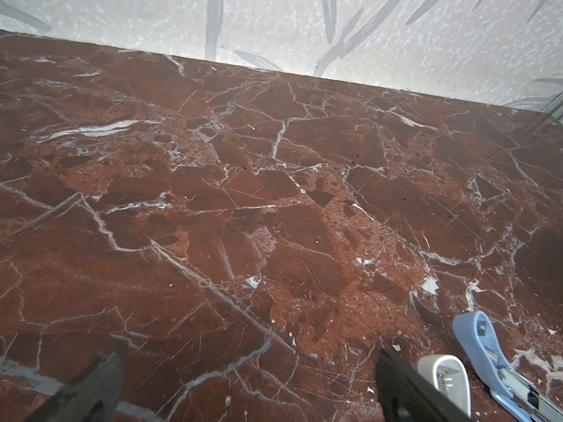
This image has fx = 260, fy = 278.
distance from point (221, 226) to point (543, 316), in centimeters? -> Around 32.4 centimetres
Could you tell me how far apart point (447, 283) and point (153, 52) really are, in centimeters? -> Around 47.9 centimetres
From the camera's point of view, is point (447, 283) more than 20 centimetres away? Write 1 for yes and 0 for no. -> 1
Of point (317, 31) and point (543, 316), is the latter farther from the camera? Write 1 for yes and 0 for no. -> 0
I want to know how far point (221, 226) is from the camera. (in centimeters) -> Around 23.7 centimetres
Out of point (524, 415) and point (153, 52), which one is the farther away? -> Point (153, 52)
